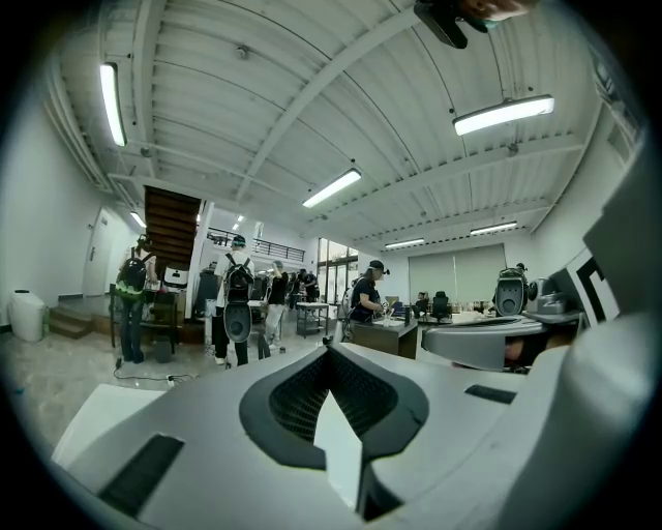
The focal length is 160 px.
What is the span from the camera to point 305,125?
1436 mm

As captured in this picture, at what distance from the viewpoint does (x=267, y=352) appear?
0.528m

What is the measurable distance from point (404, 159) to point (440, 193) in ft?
3.743

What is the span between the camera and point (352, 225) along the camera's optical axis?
4092mm

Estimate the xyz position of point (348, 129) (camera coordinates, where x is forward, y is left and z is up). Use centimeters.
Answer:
(148.4, -18.6, 159.8)

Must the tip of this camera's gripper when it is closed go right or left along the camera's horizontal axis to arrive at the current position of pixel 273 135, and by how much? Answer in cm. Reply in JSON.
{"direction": "left", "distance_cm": 67.0}

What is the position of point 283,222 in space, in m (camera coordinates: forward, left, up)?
(3.567, 1.149, 1.058)

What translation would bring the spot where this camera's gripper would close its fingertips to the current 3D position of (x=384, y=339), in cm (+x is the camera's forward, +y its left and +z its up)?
(118.2, -45.9, -60.0)

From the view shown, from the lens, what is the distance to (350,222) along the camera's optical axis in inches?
154.20

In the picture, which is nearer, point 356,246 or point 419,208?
point 419,208

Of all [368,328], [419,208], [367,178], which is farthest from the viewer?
[419,208]

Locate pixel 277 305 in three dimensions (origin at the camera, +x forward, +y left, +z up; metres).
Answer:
(2.586, 0.942, -0.687)

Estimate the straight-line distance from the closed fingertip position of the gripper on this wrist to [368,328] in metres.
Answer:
1.445

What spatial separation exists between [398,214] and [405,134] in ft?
6.811

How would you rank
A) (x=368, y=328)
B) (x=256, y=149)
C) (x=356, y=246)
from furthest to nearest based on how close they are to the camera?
(x=356, y=246)
(x=256, y=149)
(x=368, y=328)

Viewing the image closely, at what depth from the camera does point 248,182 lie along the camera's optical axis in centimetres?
220.8

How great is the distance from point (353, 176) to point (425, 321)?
16.401 feet

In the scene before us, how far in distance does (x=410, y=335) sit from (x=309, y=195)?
2.859m

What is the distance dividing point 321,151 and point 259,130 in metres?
0.842

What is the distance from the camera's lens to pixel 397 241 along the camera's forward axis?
4532 mm

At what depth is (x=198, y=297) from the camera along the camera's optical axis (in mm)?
2446

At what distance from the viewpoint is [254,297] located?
10.377 ft

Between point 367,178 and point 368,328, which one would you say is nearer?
point 368,328

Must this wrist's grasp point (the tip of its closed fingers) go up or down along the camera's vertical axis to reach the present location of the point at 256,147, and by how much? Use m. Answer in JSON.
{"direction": "up", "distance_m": 1.670}

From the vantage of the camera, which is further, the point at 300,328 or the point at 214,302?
the point at 300,328

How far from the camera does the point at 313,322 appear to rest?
3849mm

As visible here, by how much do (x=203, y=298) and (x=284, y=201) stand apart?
2.538 metres
